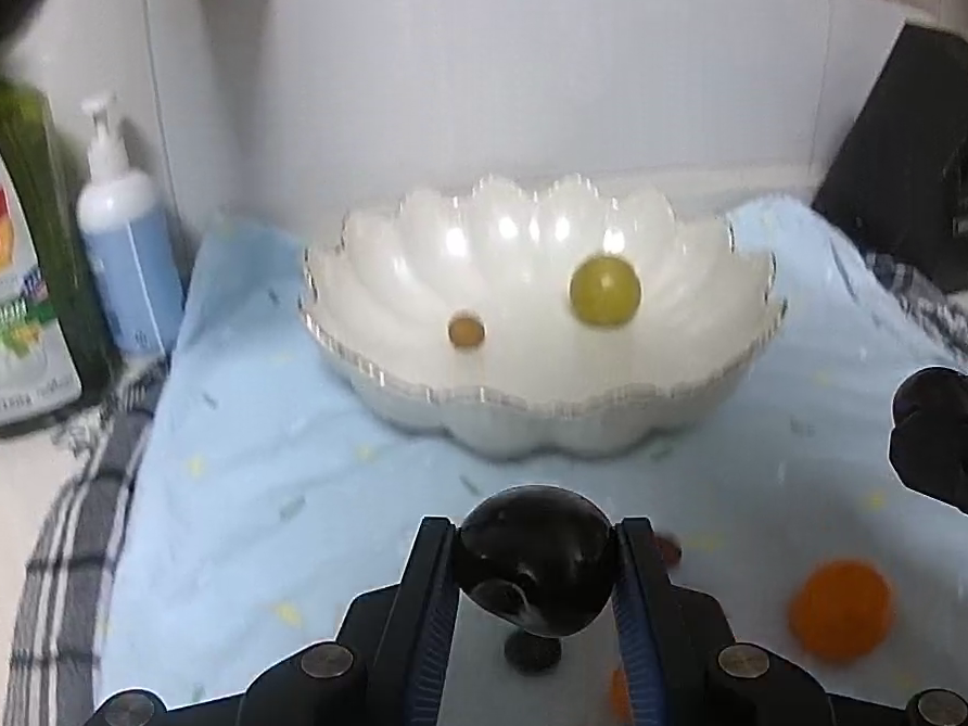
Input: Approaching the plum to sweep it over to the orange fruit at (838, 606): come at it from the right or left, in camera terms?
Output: left
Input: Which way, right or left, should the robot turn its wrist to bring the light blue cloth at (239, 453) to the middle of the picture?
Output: left
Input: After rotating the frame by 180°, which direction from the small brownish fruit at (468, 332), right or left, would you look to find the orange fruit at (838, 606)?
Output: left
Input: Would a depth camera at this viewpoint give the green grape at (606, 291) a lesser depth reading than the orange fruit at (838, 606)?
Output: no
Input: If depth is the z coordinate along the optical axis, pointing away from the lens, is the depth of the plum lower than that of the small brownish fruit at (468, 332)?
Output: yes
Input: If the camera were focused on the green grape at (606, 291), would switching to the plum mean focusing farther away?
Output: no
